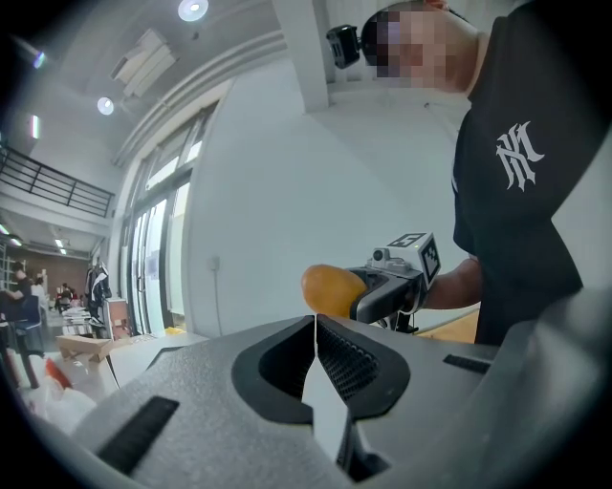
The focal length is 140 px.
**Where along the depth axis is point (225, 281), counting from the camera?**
28.5 inches, roughly.

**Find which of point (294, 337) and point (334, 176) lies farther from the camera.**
Point (334, 176) is the more distant one.

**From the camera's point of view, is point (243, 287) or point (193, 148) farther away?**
Point (193, 148) is further.

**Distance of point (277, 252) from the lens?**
The depth is 27.5 inches.

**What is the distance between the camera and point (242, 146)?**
Its depth is about 30.9 inches.

